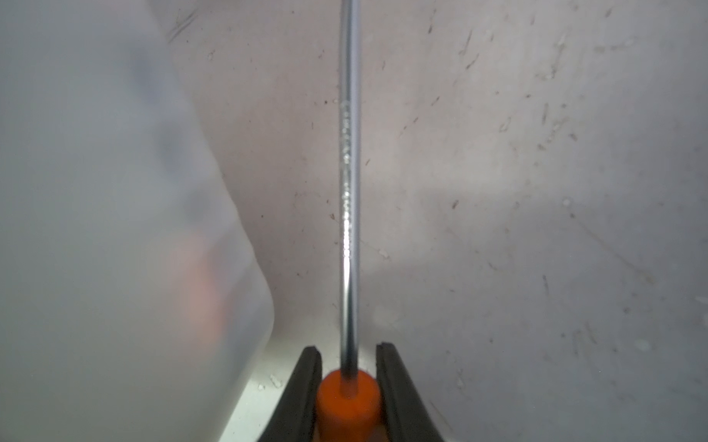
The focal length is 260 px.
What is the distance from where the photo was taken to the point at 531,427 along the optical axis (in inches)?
3.62

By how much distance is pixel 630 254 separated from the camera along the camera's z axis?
3.26 inches

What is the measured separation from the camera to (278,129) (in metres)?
0.124

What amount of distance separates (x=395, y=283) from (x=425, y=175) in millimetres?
42

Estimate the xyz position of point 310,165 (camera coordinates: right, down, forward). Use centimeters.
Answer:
(-2.0, -2.4, 11.8)

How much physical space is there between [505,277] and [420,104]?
68 mm

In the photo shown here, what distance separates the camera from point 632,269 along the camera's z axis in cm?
8.3

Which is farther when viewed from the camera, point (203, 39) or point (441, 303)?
point (203, 39)

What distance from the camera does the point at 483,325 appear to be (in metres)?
0.096

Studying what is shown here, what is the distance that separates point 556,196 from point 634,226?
0.071 feet

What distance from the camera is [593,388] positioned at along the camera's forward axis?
3.39 inches

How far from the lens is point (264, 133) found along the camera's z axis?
126 mm

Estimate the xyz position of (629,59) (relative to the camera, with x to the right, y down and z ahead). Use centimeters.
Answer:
(8.6, -4.7, 8.2)

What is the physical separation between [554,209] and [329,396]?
0.089 meters

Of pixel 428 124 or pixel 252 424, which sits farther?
pixel 252 424

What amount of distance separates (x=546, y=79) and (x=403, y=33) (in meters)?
0.055

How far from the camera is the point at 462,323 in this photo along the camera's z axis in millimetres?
99

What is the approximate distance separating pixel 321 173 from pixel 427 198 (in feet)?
0.156

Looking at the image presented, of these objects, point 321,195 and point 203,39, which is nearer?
point 321,195

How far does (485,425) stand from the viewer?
9.7cm

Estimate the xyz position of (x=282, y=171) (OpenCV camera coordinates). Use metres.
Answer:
(-0.035, -0.022, 0.123)
